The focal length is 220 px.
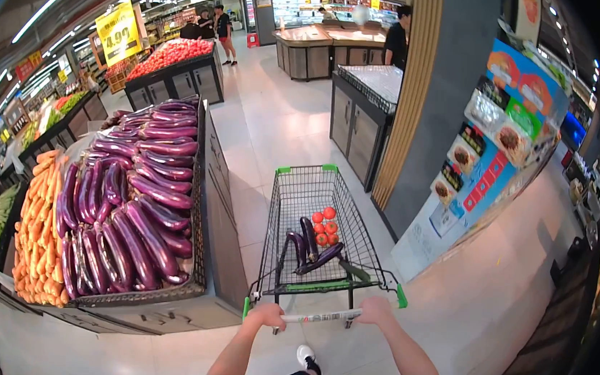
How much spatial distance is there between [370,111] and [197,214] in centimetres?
138.8

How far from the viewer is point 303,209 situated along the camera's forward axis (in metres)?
1.326

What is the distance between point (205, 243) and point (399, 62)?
93.28 inches

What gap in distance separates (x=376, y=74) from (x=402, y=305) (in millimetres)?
2041

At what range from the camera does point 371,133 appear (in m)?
1.656

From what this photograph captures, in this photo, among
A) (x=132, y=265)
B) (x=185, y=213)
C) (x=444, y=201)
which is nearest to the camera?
(x=132, y=265)

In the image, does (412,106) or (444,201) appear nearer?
(444,201)

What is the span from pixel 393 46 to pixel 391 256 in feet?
6.954

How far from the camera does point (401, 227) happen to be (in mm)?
1518

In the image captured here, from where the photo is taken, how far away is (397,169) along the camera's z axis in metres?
1.445

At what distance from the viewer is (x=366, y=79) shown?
5.763 ft

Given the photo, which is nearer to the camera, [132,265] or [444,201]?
[132,265]

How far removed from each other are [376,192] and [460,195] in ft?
3.124

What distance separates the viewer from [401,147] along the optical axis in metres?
1.335

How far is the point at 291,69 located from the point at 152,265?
3.507 meters

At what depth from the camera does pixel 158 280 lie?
0.602 m

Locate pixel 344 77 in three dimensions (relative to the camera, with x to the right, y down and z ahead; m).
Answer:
(0.406, -0.958, 1.753)

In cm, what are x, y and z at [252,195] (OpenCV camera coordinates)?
(-43.0, 7.0, 200.5)

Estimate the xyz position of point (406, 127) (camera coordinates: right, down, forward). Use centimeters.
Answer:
(66.4, -37.0, 122.5)

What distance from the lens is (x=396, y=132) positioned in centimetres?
134.9

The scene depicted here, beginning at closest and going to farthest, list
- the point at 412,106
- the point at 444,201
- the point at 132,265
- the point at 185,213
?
the point at 132,265
the point at 185,213
the point at 444,201
the point at 412,106

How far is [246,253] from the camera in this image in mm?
1650
